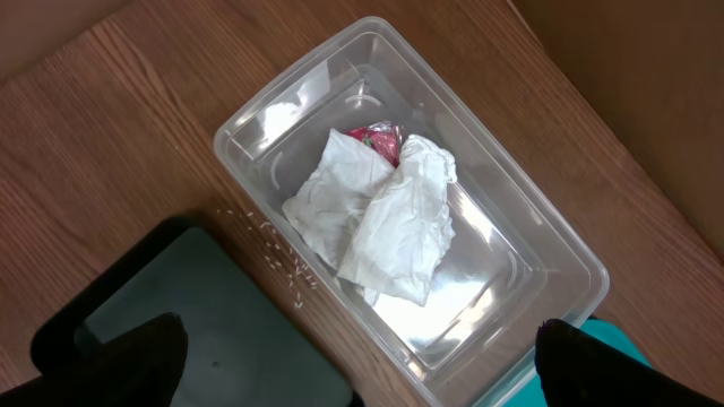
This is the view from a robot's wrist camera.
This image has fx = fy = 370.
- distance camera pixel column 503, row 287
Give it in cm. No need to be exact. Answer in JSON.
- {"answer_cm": 41}
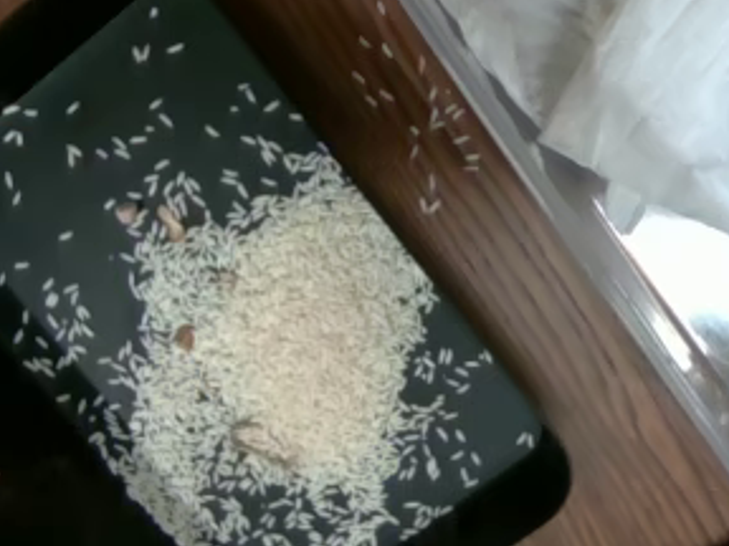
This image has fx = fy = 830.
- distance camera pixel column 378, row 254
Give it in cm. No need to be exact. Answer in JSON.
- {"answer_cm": 34}
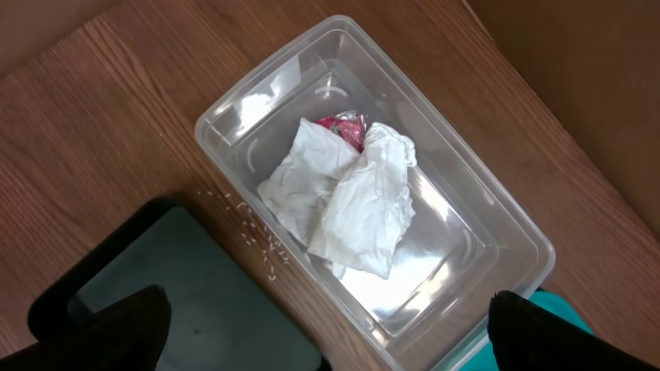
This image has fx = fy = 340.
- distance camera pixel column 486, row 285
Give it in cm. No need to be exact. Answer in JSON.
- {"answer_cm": 40}
